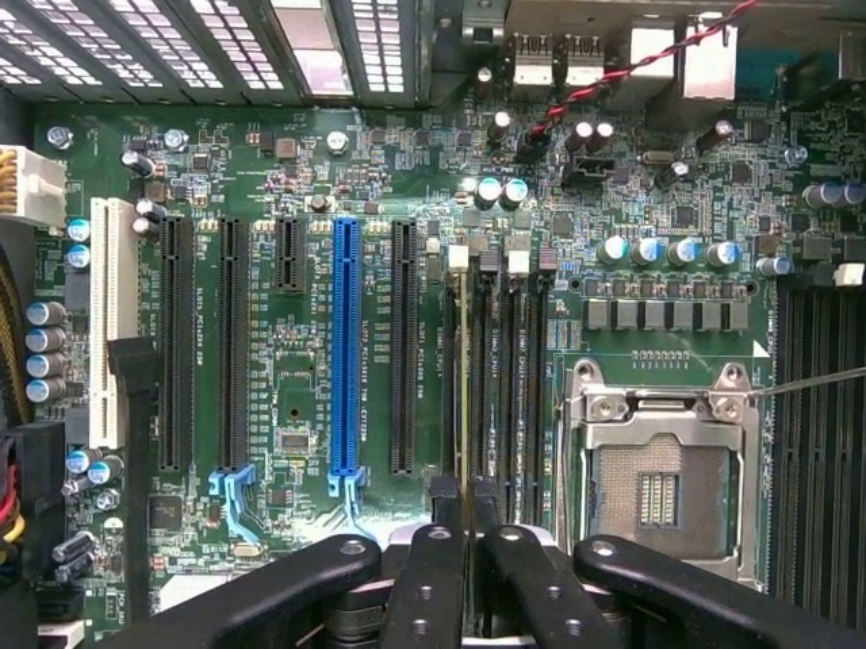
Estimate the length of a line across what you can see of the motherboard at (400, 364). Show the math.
True size ≈ 26.4 cm
Edge pixels: (64, 372), (773, 356)
Size in pixels = √((773 - 64)² + (372 - 356)²) = 709 px
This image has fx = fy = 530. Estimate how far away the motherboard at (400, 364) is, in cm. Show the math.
Distance from the camera = focal length × true size / size in pixels = 530 × 26.4 / 709 = 19.7 cm
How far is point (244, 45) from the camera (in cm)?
15.2
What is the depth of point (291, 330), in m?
0.196
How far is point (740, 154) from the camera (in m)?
0.199
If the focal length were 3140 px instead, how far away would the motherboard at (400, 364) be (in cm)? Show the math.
Distance from the camera = focal length × true size / size in pixels = 3140 × 26.4 / 709 = 116.9 cm
